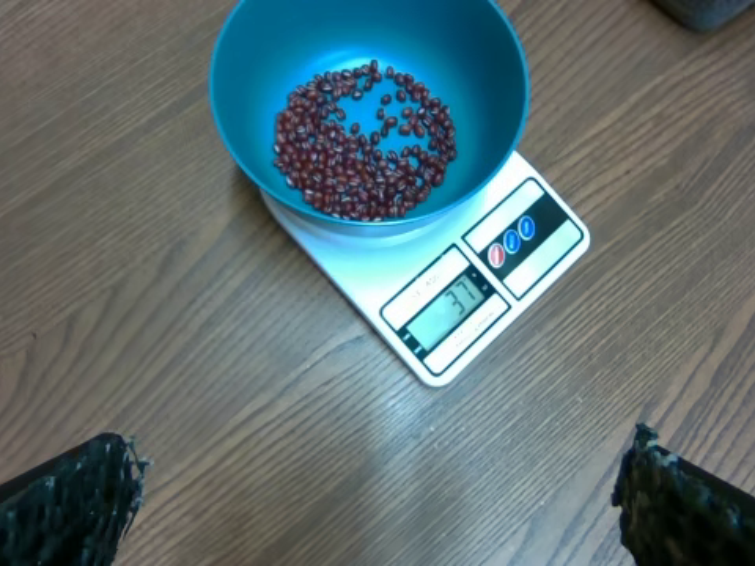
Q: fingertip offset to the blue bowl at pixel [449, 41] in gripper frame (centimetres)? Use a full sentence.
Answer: For the jaws to reach the blue bowl at pixel [449, 41], they need to travel 4.1 cm right, 6.9 cm up and 27.5 cm forward.
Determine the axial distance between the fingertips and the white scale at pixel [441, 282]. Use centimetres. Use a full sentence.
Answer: Moving straight along its axis, the tool tip reaches the level of the white scale at pixel [441, 282] after 22.1 cm.
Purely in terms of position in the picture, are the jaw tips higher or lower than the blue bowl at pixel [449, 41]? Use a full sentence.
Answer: The jaw tips are lower in the picture.
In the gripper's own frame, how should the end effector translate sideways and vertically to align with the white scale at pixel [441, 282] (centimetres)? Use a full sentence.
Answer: The alignment correction needed for the white scale at pixel [441, 282] in the end effector's frame is 3.7 cm right and 6.9 cm down.
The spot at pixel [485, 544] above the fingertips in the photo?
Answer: No.
